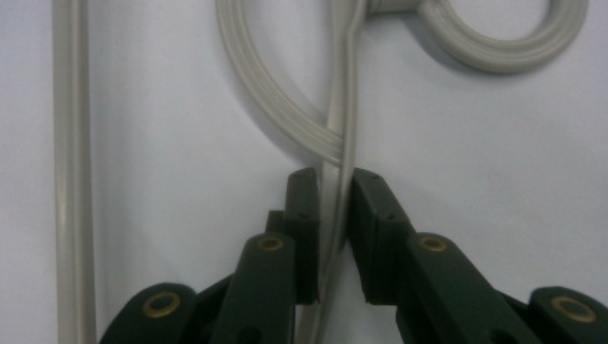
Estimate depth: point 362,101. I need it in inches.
Its depth is about 4.6 inches.
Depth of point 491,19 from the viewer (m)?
I'd estimate 0.118 meters.
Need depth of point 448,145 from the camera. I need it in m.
About 0.112 meters from the camera.
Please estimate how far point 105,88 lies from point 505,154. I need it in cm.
Close to 15.2 centimeters.
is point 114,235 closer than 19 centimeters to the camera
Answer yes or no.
Yes.
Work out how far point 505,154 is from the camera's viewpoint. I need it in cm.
The camera is 11.1 centimeters from point 505,154.
